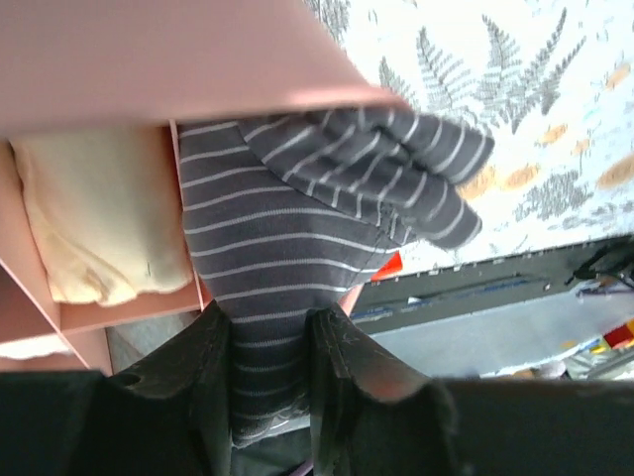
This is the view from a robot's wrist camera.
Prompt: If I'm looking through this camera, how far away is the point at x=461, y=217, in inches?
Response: Estimated at 5.4 inches.

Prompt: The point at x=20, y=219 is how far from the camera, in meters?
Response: It's about 0.138 meters away.

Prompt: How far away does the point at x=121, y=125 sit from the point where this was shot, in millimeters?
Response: Maybe 81 millimeters.

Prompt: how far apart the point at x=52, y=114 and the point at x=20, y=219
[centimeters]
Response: About 8.2 centimeters, straight-line.

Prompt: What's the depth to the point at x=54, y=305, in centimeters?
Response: Somewhere near 16.5 centimeters.

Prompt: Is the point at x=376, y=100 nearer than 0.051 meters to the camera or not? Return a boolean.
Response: False

